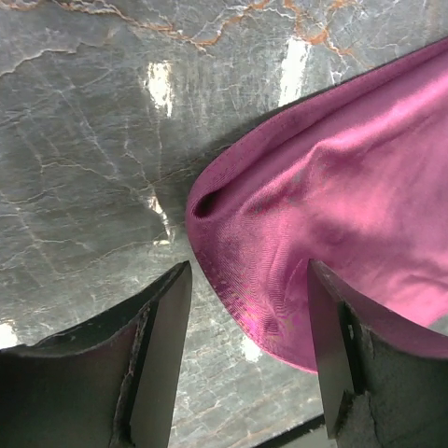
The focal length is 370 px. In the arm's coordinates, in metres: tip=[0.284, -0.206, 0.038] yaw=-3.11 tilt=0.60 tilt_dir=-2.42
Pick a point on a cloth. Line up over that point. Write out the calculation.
Cloth: pixel (387, 177)
Where the gripper would land: (226, 246)
Error right in the image ≈ 0.101 m
Error up in the image ≈ 0.013 m
Image right, in the arm's axes = (cos(yaw), sin(yaw)) = (cos(-3.11), sin(-3.11)) = (-1.000, -0.032)
Image up, in the arm's axes = (-sin(yaw), cos(yaw)) = (0.032, -1.000)
Move = error right * image right + error up * image up = 0.101 * (-1.000, -0.032) + 0.013 * (0.032, -1.000) = (-0.101, -0.016) m
Target = tip + move = (0.284, -0.206) + (-0.101, -0.016) = (0.183, -0.222) m
Distance to move = sqrt((-0.101)^2 + (-0.016)^2) = 0.102 m
Lined up already (within 0.02 m)? 0.102 >= 0.02, so no
